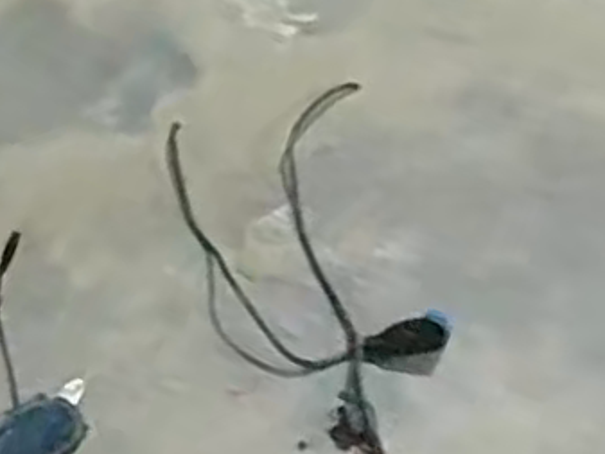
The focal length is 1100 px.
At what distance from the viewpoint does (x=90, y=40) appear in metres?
1.112

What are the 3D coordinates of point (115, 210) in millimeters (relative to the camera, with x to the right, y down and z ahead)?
(-169, -14, 978)

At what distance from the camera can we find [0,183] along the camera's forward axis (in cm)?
99.5

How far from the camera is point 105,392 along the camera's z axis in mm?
890

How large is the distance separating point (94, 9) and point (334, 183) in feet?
1.066

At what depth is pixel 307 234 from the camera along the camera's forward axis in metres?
0.990

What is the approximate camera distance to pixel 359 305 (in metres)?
0.964

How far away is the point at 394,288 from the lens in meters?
0.984

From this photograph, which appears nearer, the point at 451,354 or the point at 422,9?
the point at 451,354

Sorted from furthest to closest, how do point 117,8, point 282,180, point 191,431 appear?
point 117,8, point 282,180, point 191,431

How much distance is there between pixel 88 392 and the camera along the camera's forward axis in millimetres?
888

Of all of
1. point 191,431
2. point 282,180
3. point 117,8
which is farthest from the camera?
point 117,8

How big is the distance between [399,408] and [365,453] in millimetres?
51

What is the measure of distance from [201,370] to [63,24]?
0.429 metres

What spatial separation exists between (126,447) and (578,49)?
2.025 feet

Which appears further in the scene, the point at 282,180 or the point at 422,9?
the point at 422,9

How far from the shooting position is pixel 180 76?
3.602 ft

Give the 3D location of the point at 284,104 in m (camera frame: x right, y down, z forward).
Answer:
(-0.018, -0.118, 1.064)

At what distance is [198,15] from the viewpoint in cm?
112.8

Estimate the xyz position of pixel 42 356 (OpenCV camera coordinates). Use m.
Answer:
(-0.217, 0.108, 0.897)

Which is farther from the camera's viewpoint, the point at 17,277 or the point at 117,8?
the point at 117,8

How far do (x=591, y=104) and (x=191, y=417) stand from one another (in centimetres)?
51.9

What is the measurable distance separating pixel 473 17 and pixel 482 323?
1.165 ft
